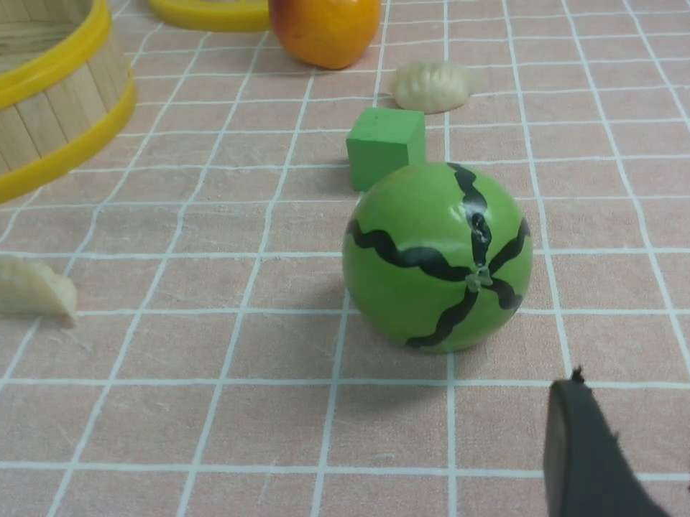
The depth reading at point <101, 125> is 0.43 m.
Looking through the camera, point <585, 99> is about 0.41 m away.
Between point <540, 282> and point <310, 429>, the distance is 0.13 m.
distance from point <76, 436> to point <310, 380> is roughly 0.09 m
